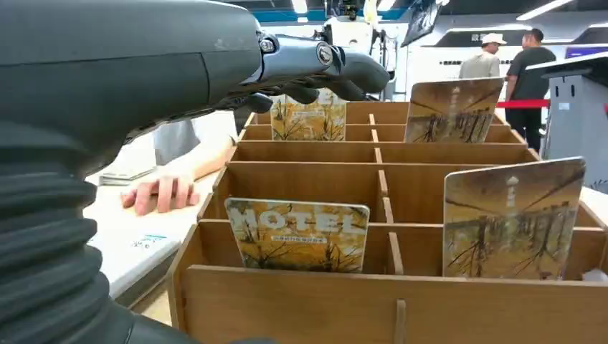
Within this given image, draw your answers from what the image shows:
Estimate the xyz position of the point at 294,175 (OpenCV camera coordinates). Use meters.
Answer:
(-0.008, 0.001, 0.163)

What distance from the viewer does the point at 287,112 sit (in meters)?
0.182

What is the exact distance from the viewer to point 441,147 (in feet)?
0.554

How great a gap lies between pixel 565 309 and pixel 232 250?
12.3 centimetres

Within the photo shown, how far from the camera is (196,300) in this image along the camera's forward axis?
0.379 ft

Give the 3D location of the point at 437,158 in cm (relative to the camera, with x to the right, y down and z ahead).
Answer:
(7.1, -0.8, 17.0)

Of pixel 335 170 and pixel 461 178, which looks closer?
pixel 461 178

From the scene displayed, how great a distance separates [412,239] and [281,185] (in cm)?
7.2

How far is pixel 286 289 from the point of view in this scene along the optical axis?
110mm

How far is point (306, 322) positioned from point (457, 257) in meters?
0.062

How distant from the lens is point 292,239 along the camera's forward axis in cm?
10.5

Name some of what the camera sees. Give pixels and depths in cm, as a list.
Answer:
- wooden box [373, 301]: 10.7 cm
- yellow card [297, 233]: 10.2 cm

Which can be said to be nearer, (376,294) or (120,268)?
(376,294)

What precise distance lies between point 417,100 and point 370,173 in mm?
45

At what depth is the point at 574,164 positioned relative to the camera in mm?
98

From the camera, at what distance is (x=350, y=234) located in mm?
99

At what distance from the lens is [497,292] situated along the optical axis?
10.2 cm
